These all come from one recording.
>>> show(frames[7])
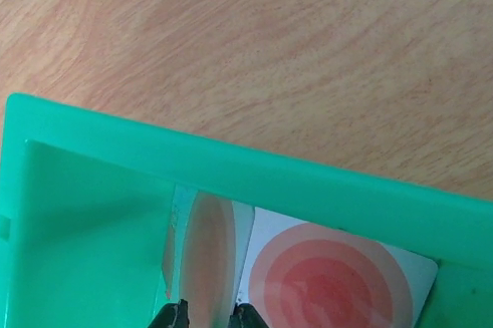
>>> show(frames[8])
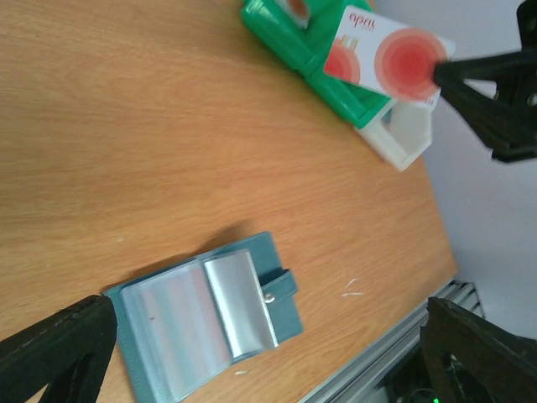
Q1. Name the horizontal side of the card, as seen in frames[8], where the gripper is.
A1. left

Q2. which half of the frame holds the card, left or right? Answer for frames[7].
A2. right

